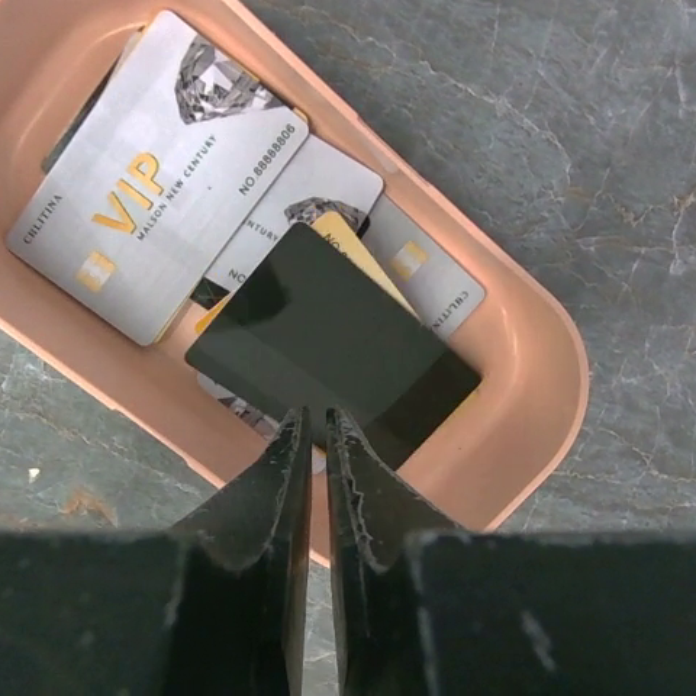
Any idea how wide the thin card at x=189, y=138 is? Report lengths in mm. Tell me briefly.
The thin card at x=189, y=138 has a width of 53 mm.
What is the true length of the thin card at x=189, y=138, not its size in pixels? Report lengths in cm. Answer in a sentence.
The longest measurement of the thin card at x=189, y=138 is around 8.5 cm.
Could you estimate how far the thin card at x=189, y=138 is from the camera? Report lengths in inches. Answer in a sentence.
The thin card at x=189, y=138 has a depth from the camera of 7.3 in.
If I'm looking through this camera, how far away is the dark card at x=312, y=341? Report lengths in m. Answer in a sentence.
The dark card at x=312, y=341 is at a depth of 0.198 m.
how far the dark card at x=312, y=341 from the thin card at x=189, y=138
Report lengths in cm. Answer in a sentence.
Measured in 3D, the distance from the dark card at x=312, y=341 to the thin card at x=189, y=138 is 7.1 cm.
